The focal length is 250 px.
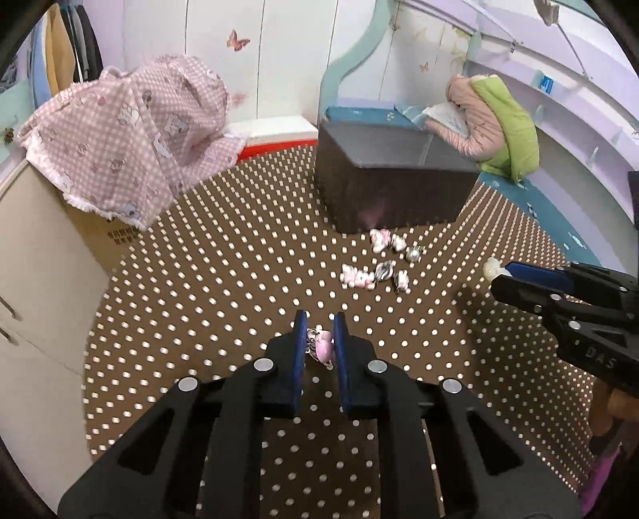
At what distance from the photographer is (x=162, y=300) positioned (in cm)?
14.9

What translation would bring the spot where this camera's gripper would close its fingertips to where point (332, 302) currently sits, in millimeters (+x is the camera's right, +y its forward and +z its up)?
(9, 33, 4)

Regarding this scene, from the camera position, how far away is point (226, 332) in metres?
0.141

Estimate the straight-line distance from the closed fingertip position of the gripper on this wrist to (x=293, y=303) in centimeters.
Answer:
3.6

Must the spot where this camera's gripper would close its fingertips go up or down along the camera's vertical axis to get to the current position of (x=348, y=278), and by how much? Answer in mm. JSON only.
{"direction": "up", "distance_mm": 20}

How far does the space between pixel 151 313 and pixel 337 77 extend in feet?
4.939

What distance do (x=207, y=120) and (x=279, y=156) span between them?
80.0 cm

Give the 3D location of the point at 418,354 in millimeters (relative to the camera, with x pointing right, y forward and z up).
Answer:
(65, 143, -64)

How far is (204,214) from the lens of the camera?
0.209 m

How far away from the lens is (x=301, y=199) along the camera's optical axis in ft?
0.775

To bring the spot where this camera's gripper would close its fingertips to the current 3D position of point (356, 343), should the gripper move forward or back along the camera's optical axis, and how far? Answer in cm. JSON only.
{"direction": "back", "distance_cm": 4.1}

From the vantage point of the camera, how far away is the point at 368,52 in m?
1.057

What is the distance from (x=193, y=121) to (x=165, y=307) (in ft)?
2.769

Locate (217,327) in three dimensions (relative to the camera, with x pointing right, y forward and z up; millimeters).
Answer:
(-65, 142, -45)

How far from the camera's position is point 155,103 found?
47.4cm

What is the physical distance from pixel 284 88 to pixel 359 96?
483mm

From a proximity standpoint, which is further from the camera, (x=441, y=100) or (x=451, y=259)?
(x=441, y=100)

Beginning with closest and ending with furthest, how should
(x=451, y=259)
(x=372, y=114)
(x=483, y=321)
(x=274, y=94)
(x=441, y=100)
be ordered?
(x=483, y=321)
(x=451, y=259)
(x=274, y=94)
(x=372, y=114)
(x=441, y=100)

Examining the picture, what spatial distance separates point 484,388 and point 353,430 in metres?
0.098

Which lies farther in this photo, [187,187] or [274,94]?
[274,94]

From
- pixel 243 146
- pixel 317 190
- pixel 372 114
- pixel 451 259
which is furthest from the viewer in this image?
pixel 372 114

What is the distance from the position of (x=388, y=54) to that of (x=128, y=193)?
1571mm

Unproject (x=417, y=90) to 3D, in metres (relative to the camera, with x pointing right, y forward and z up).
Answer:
(0.696, 1.343, 1.180)

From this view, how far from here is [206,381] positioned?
118 millimetres

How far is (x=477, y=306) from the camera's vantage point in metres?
0.170

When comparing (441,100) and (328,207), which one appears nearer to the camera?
(328,207)

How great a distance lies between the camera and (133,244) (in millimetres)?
176
